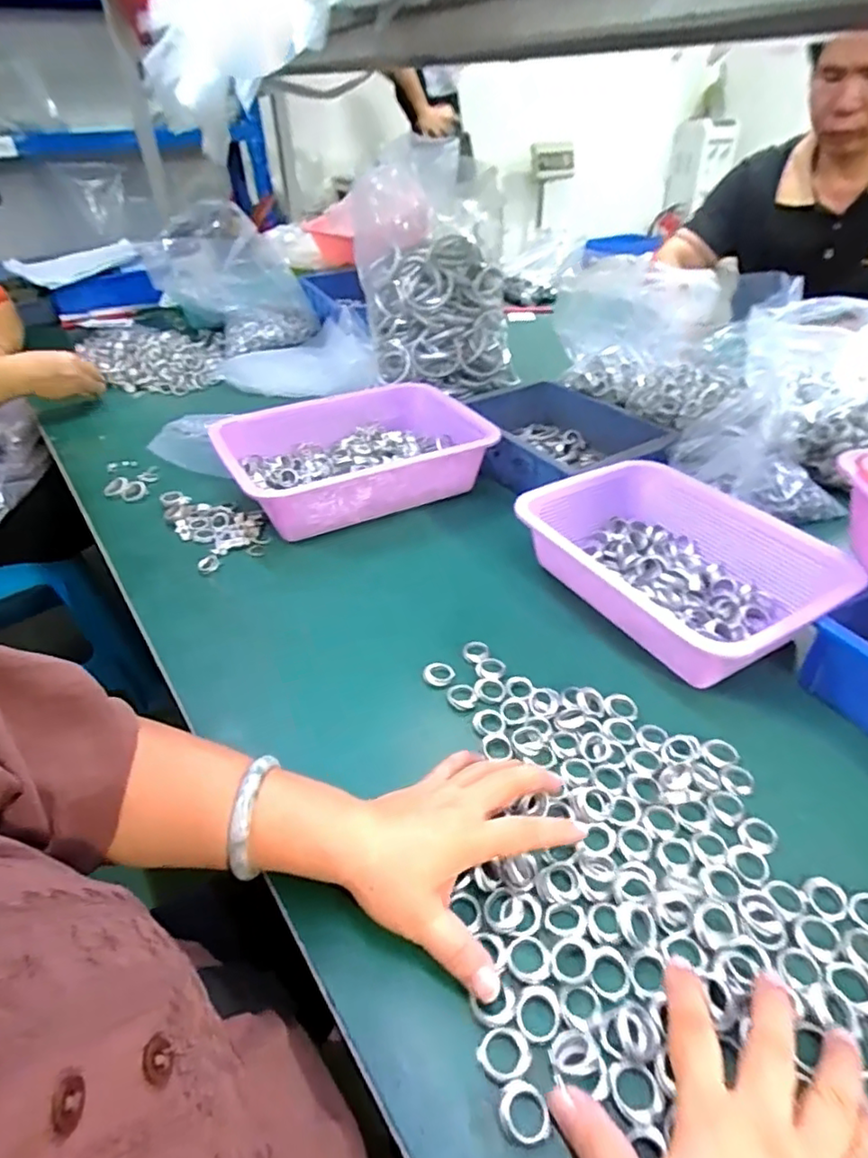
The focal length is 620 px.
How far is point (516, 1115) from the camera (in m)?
0.286
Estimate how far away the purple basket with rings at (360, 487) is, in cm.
76.4
